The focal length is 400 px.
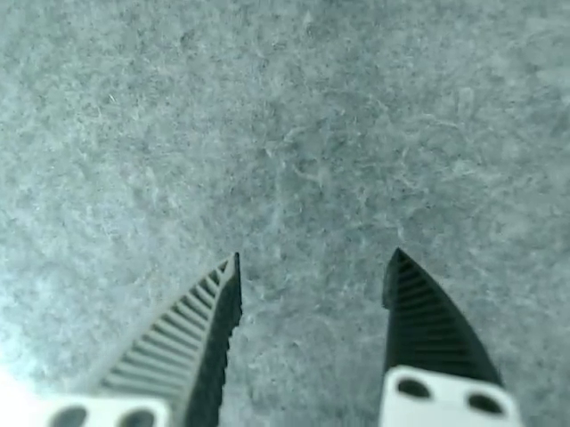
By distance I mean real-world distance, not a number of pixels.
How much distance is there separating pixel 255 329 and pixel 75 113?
4.85 inches

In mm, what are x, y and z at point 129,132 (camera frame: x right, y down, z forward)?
(-67, -36, 177)

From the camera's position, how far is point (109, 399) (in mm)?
73

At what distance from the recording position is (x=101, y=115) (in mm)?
178

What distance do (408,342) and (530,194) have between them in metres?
0.12

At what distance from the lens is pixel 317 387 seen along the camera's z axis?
165 mm

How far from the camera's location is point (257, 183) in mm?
173

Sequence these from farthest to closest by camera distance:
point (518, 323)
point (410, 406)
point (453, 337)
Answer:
1. point (518, 323)
2. point (453, 337)
3. point (410, 406)

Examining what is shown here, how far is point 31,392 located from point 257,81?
0.534 feet

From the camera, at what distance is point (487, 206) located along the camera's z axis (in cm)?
17.1

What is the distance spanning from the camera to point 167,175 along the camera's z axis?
17.4 cm

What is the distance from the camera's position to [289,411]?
6.48 inches

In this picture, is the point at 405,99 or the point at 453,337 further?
the point at 405,99

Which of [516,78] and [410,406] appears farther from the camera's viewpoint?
[516,78]

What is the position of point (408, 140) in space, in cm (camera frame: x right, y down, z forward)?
(5.4, -3.2, 17.4)

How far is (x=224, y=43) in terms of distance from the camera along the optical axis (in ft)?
0.59

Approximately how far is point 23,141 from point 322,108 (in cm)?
13.3

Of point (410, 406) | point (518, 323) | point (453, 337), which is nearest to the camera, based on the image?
point (410, 406)

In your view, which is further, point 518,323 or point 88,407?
point 518,323

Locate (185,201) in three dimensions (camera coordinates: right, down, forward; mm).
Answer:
(-42, -6, 173)

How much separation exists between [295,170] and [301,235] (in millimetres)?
28

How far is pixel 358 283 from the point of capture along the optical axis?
0.17 meters

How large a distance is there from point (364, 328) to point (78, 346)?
11.9cm
